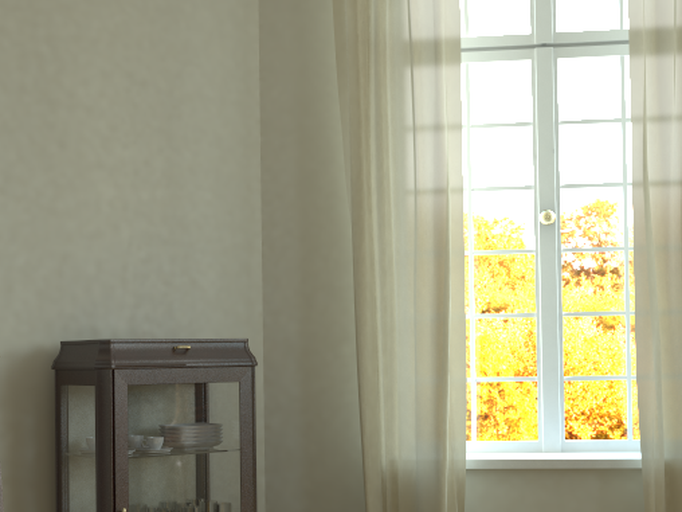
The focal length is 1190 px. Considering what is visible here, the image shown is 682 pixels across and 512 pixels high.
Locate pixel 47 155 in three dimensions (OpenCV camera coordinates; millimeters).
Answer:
(-1146, -391, 4750)

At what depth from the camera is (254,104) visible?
532 centimetres

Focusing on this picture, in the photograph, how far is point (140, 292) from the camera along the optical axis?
4.93m

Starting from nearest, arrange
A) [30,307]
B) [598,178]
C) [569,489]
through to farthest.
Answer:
[30,307]
[569,489]
[598,178]

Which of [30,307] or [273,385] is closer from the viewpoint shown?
[30,307]

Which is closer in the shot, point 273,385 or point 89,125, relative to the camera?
point 89,125

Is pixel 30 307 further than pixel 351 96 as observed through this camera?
No

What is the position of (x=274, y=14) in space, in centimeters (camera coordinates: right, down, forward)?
(-29, -107, 536)

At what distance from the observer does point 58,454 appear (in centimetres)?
454

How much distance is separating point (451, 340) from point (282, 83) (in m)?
1.38

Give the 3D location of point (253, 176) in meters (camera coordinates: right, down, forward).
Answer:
(-0.38, -0.35, 5.28)

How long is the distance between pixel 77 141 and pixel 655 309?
2427mm

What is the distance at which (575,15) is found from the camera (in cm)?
544

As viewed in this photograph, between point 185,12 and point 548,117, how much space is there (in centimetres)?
166

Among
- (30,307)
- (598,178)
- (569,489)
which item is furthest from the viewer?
(598,178)

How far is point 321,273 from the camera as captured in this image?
5.23m

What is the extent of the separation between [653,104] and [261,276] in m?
1.83

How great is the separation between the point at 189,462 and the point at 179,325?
0.80 metres

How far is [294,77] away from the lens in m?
5.32

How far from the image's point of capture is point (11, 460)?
456cm

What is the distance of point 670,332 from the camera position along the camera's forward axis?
482cm

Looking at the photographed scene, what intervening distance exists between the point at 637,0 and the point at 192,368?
7.69ft

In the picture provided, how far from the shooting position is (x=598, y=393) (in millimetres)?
5289
